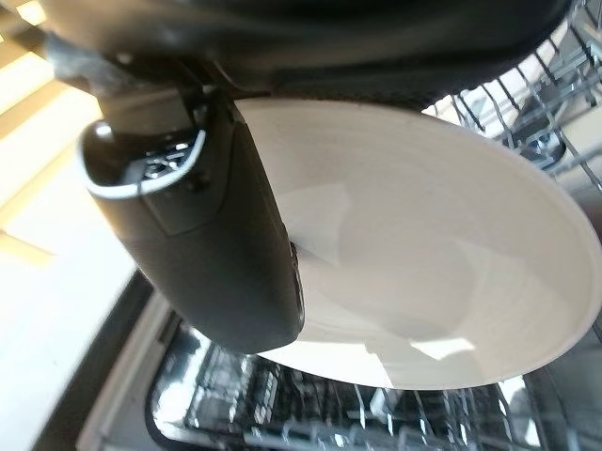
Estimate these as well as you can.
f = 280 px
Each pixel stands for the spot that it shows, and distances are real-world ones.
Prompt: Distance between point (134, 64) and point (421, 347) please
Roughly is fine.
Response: 19 cm

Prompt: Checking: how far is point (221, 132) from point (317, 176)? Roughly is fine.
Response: 5 cm

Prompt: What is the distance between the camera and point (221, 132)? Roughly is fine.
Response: 5 cm

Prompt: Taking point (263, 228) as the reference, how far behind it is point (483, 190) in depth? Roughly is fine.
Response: 2 cm

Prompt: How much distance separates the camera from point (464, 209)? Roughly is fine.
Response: 10 cm

